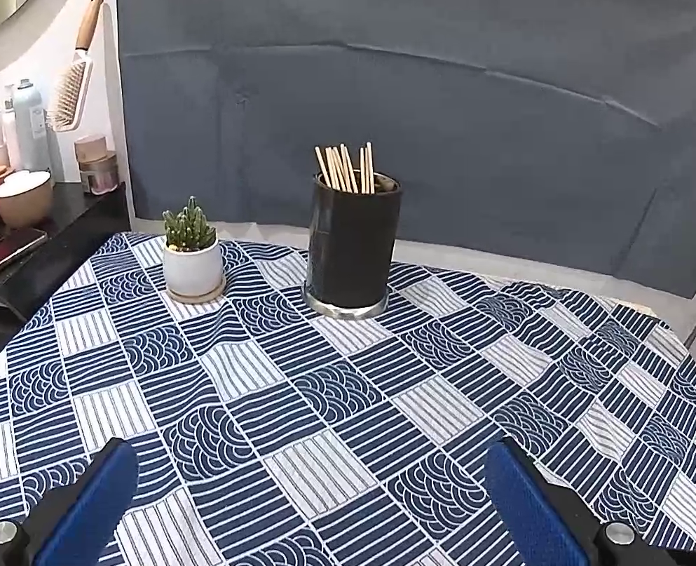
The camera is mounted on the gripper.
Roughly how far is the spot at pixel (286,327) from the spot at pixel (435,346) in the actual scene in cm?
Answer:
Approximately 18.0 centimeters
If you measured from the camera, would the spot at pixel (575,202) or the spot at pixel (444,553) be closer?
Answer:
The spot at pixel (444,553)
Compare the depth of the spot at pixel (286,327) and the spot at pixel (204,556); which is closer to the camera?
Answer:
The spot at pixel (204,556)
I want to know how far the spot at pixel (542,132) is from the spot at pixel (519,286). Report lengths in cm.
Answer:
Approximately 24.6 centimeters
Note to self: check how much farther the spot at pixel (542,132) is from the camera than the spot at pixel (435,346). Report lengths in cm.
Answer:
Approximately 9.5 centimeters
Please compute the straight-line distance between the spot at pixel (204,556) and the spot at pixel (444,553). Report lengths in cm.
Answer:
Approximately 18.7 centimeters
How much distance separates the camera from the spot at pixel (519,286) in cm?
Answer:
Approximately 64.1 centimeters
